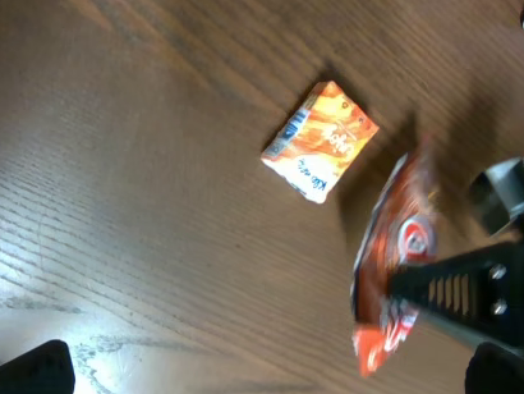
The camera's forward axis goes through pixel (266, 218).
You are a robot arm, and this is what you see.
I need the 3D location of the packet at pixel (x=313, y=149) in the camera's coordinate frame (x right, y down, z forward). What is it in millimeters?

(32, -49, 293)

